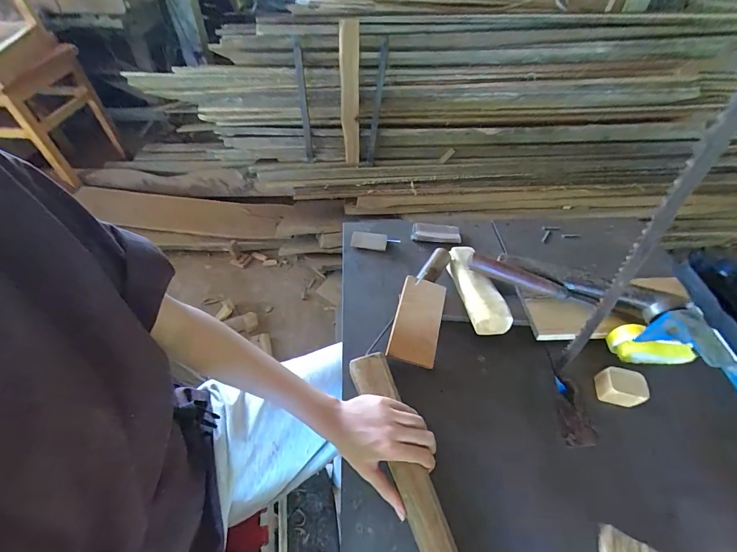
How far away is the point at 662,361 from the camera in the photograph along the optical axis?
492mm

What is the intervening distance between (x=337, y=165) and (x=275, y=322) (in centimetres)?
75.4

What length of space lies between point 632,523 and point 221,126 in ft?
5.950

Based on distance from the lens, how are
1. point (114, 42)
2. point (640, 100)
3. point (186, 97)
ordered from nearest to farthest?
point (640, 100)
point (186, 97)
point (114, 42)

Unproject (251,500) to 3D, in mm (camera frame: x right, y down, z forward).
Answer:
(-158, 303, 451)

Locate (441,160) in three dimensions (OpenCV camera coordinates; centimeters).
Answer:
(32.6, -51.6, 149.7)

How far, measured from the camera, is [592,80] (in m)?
1.386

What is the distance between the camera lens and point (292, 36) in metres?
1.399

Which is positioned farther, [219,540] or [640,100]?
[640,100]

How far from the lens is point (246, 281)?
1.568 meters

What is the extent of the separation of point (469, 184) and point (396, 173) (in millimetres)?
330

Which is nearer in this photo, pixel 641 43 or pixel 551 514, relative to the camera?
pixel 551 514

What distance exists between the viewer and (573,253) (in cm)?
67.2

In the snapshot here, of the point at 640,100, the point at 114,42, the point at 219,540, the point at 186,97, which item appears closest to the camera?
the point at 219,540

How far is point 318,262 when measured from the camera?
150.3 cm

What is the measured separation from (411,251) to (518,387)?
0.989 ft

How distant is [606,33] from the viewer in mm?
1322

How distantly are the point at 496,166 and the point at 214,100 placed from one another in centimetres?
127.1

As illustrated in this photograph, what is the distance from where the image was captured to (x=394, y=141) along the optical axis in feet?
4.892

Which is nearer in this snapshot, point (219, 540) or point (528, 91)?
point (219, 540)

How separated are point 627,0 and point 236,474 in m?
2.905

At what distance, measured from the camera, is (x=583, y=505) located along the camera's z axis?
1.302 feet

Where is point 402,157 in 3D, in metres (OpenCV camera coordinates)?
(0.154, -0.535, 1.507)
